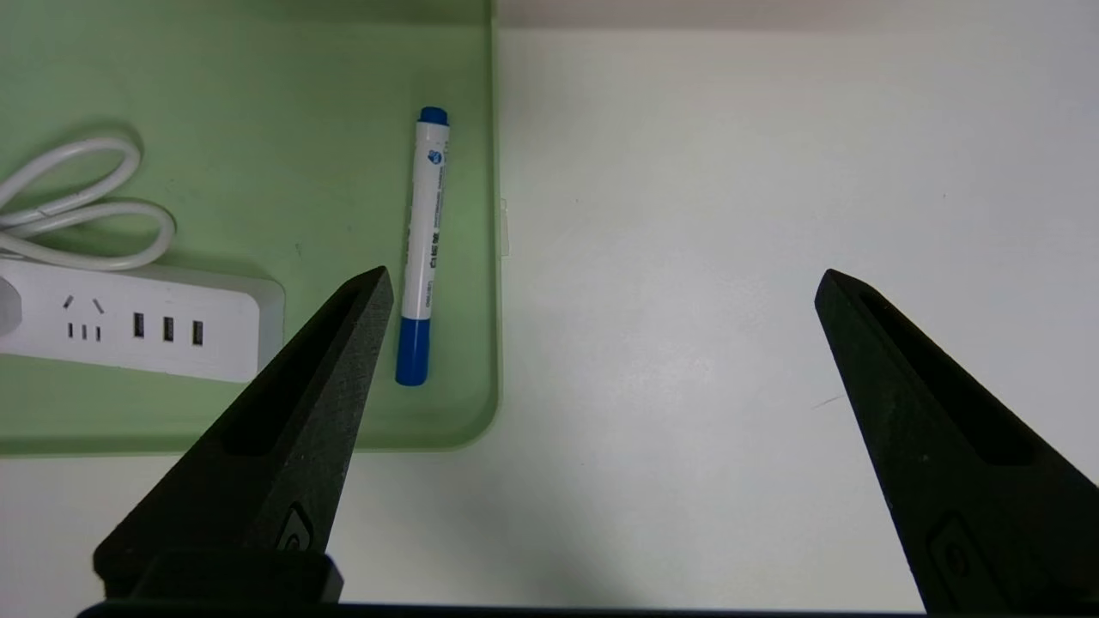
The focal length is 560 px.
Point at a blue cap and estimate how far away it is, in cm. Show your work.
Pixel: (414, 353)
Opposite edges: (410, 385), (414, 320)
Size in pixels = √((414 - 410)² + (385 - 320)²) = 65 px
Real size ≈ 3.7 cm
Distance from the camera = focal length · real size / size in pixels = 560 · 3.7 / 65 = 31.9 cm
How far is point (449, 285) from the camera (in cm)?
30.7
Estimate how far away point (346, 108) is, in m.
0.282
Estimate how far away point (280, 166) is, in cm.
28.7
